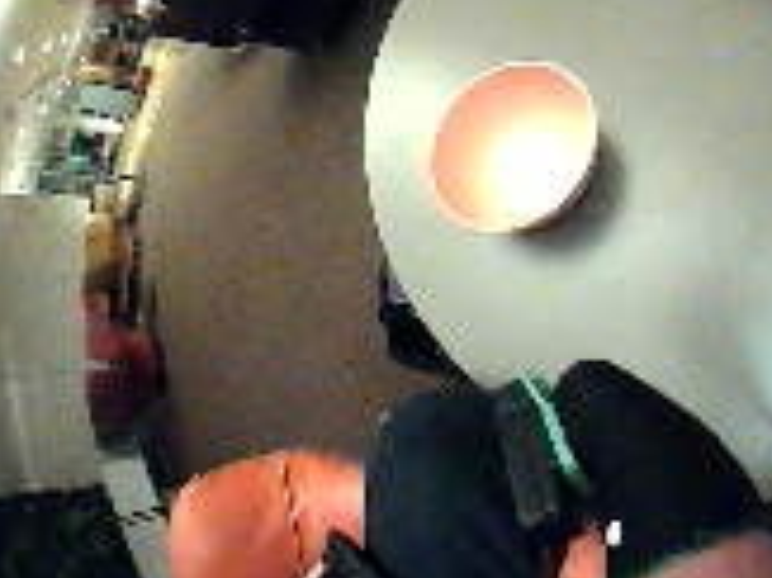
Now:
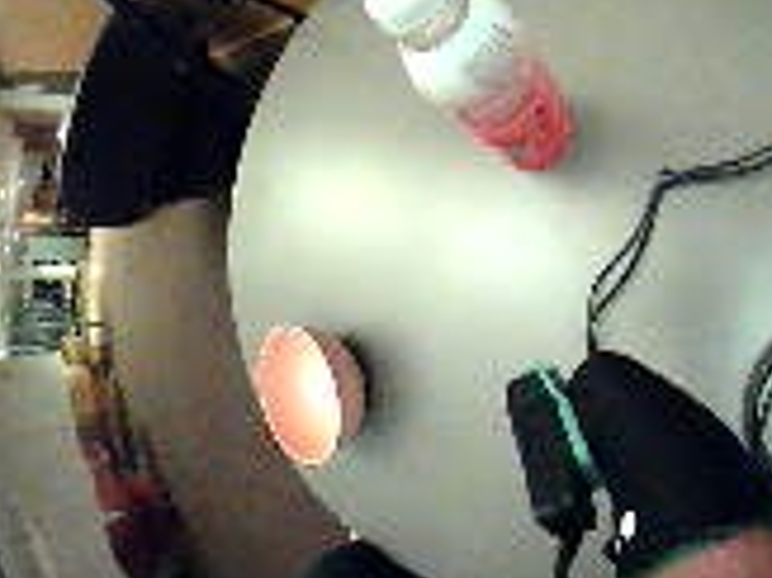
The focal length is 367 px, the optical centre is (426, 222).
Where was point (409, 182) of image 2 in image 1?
[678, 17]
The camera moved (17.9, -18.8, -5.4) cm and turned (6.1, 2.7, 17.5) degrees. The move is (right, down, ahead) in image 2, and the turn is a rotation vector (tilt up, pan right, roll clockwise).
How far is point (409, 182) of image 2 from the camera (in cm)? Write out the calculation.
In image 1: (678, 17)
Lens distortion: too large to triangulate
Depth by eye ≈ 36.5 cm
